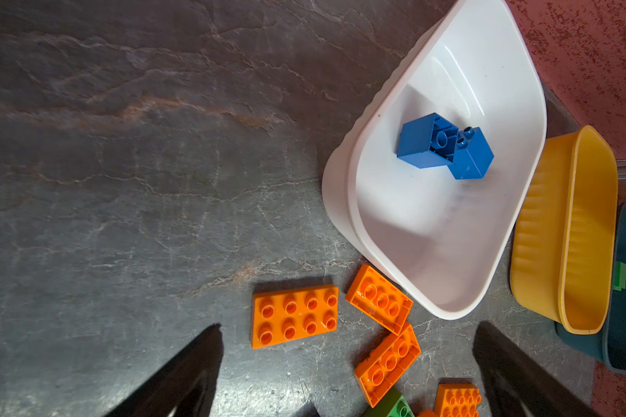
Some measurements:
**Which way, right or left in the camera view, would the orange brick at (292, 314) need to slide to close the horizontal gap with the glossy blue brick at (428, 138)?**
right

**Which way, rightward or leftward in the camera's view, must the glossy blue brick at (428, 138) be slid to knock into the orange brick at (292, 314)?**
leftward

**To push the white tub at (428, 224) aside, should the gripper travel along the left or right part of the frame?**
right

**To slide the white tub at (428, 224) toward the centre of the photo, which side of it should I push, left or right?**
right

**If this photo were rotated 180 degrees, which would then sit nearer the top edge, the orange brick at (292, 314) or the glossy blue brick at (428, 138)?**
the orange brick

